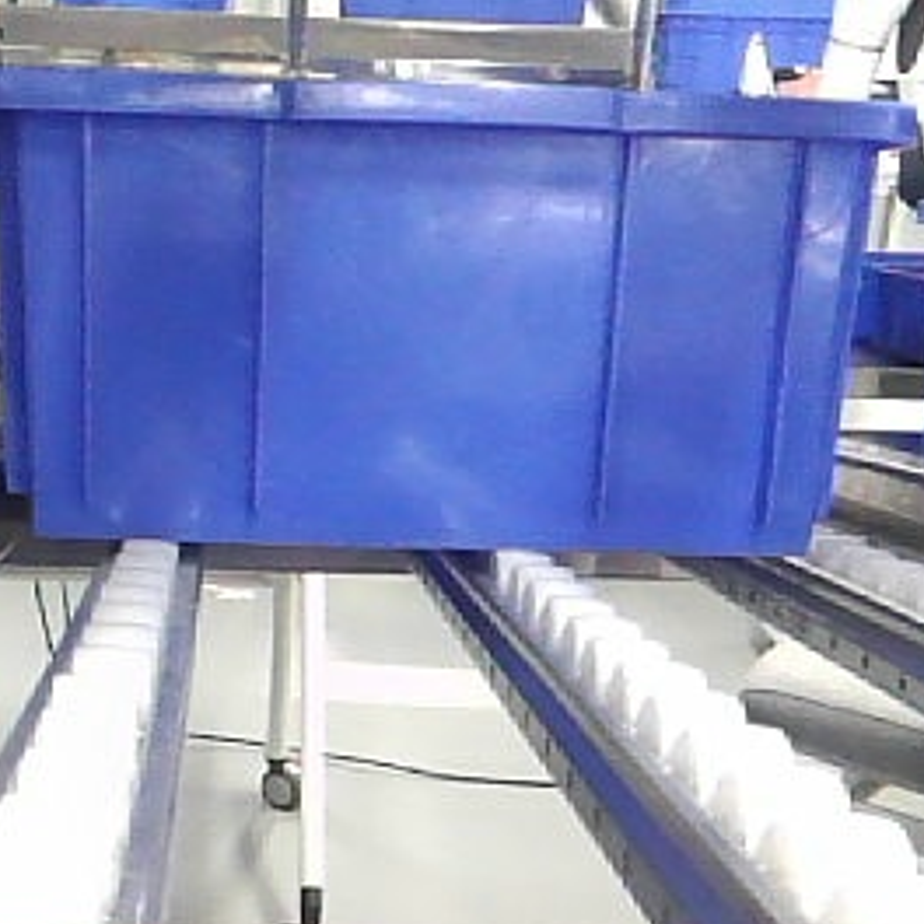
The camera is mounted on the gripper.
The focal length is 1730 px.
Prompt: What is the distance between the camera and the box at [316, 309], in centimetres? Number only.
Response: 68.5

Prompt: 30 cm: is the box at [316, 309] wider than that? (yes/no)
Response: No.

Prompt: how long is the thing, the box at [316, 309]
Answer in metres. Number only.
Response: 0.336

